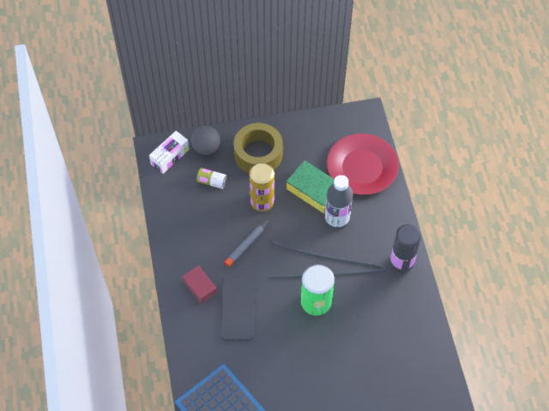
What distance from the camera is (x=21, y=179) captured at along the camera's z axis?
344.5 cm

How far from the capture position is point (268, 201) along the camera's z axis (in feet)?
7.492

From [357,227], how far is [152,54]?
0.773 m

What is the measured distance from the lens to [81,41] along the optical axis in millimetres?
3730

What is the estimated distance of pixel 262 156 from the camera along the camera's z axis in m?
2.394

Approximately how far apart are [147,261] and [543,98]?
59.13 inches

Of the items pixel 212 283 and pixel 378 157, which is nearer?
pixel 212 283

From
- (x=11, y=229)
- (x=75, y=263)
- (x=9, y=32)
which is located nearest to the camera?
(x=75, y=263)

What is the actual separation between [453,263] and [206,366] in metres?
1.367

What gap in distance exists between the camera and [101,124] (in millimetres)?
3553

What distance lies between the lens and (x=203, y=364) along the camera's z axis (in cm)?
214.4

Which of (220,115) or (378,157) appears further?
(220,115)

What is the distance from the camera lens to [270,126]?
7.799 ft

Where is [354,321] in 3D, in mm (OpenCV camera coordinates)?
(172, 249, 2191)

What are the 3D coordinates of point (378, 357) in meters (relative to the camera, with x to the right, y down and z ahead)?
(0.219, 0.320, 2.152)

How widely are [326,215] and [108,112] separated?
4.977ft

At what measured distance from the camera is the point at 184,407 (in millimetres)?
2084
